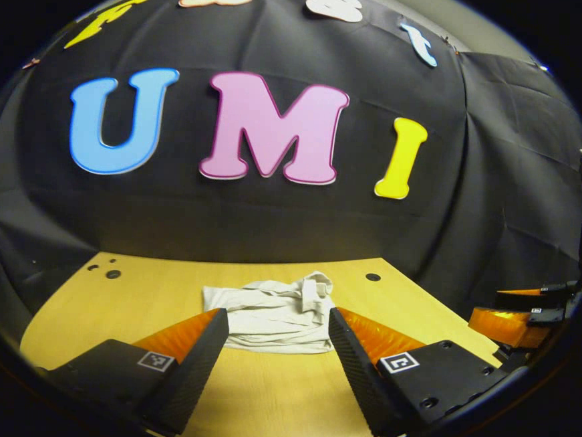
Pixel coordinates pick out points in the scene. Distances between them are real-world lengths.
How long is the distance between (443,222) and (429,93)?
59.1cm

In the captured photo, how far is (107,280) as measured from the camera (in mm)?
430

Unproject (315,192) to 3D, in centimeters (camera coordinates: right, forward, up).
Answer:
(6.6, 56.3, 7.9)

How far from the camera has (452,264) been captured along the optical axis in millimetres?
732

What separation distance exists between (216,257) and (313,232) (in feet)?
1.004

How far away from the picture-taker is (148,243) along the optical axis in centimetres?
53.5

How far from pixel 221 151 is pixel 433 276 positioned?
100.3 cm

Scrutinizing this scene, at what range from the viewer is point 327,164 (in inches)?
20.83

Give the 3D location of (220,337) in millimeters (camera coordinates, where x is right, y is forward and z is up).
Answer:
(-48, 123, -95)

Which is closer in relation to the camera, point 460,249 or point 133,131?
point 133,131

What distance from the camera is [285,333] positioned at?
15.41 inches

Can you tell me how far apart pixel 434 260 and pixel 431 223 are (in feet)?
0.679

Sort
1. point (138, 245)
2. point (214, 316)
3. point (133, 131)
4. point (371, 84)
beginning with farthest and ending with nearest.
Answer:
point (138, 245) → point (371, 84) → point (133, 131) → point (214, 316)

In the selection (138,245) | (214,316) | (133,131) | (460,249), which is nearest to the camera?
(214,316)

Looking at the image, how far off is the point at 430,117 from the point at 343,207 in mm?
473

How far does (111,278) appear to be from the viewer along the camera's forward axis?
1.443 ft

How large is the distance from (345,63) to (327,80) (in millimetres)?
91

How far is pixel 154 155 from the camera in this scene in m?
0.409

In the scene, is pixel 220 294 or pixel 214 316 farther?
pixel 220 294

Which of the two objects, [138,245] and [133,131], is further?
[138,245]

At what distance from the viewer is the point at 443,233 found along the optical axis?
75.7 centimetres

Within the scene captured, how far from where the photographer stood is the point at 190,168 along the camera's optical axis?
17.76 inches

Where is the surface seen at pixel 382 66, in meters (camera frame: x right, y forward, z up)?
(0.266, 0.414, 0.481)
